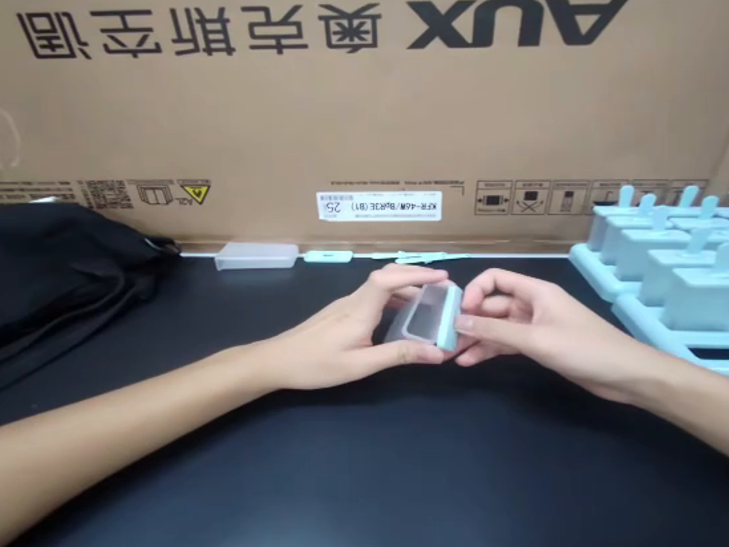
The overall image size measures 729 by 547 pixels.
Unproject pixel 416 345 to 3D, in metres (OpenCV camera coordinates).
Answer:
(0.035, 0.061, 0.285)

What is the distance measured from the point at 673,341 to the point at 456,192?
27.1 centimetres

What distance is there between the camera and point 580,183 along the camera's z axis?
0.443 meters

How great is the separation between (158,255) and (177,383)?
253mm

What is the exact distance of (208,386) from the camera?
27.5cm

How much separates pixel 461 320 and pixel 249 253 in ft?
1.024

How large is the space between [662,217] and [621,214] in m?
0.049

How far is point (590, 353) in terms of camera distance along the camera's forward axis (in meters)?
0.237

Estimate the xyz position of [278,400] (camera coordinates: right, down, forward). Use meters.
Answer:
(-0.055, 0.109, 0.301)

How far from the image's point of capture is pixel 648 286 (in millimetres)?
355

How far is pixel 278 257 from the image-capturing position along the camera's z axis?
512 mm

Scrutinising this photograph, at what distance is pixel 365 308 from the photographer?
28.6 cm

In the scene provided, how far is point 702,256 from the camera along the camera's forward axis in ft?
1.049

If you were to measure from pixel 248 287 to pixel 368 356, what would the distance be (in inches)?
9.93

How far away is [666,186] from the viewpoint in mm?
432

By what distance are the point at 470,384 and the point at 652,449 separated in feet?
0.411

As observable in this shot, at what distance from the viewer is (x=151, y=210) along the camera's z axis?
0.524 meters

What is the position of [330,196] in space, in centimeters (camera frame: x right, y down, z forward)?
(-3.9, -11.9, 48.2)
